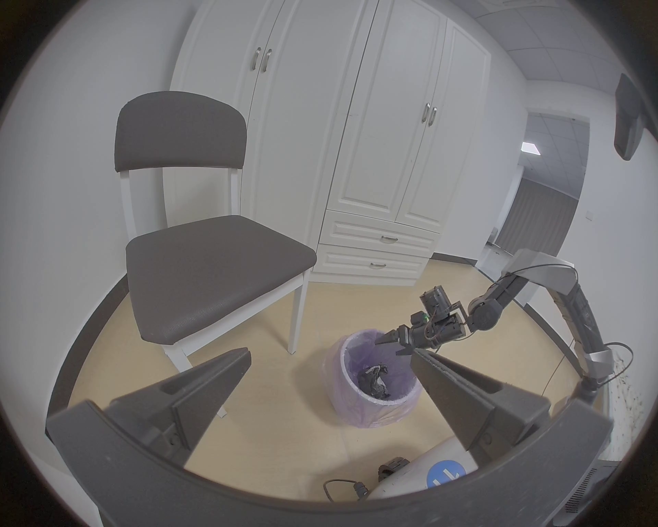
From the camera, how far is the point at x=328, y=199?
81.1 cm

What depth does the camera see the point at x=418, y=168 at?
79.6 cm

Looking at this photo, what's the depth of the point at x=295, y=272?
37.0 cm

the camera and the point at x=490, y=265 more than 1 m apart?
Yes

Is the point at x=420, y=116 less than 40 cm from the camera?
No

